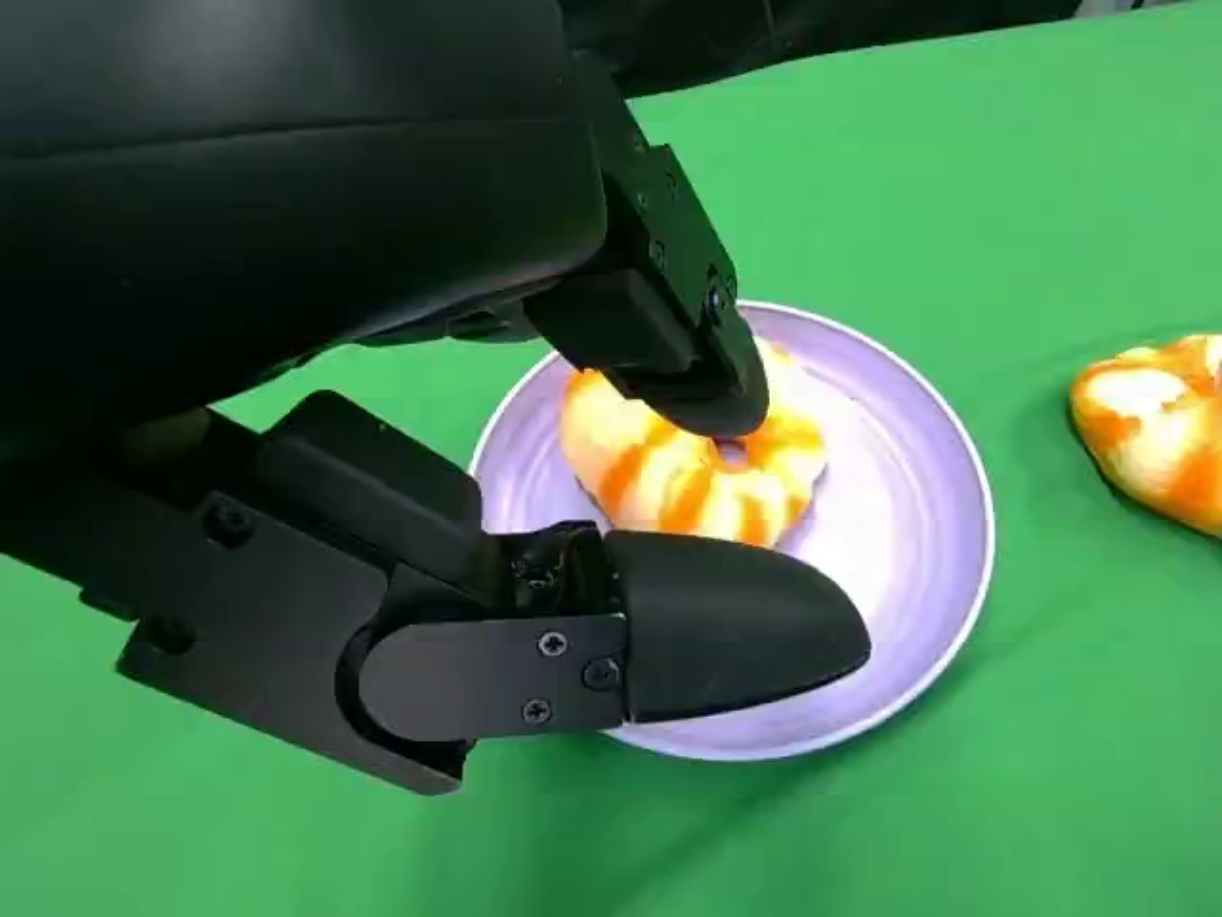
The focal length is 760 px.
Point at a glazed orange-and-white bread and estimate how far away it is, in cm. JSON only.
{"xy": [655, 476], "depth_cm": 26.4}
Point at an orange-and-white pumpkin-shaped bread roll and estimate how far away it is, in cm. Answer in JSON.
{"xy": [1148, 405], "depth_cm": 28.6}
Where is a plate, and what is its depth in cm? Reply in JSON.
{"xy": [898, 526], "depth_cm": 29.7}
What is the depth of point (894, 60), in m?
0.478
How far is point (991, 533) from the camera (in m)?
0.270
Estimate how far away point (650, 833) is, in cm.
24.9
